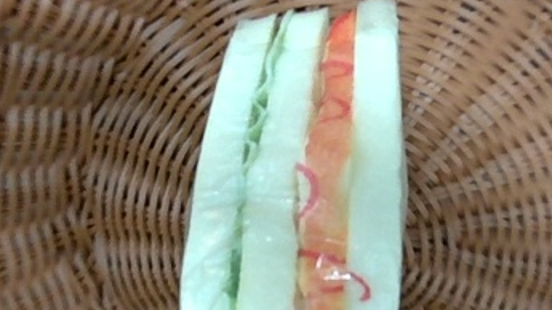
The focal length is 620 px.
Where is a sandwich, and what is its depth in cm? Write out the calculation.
Location: (293, 290)
Endpoints: (181, 288), (399, 300)
Apparent size = √((399 - 181)² + (300 - 288)²) = 218 px
Actual size ≈ 4.7 cm
Distance from the camera = focal length · actual size / apparent size = 620 · 4.7 / 218 = 13.4 cm
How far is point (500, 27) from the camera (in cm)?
22.0
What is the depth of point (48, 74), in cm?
22.2
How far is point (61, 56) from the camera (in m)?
0.220
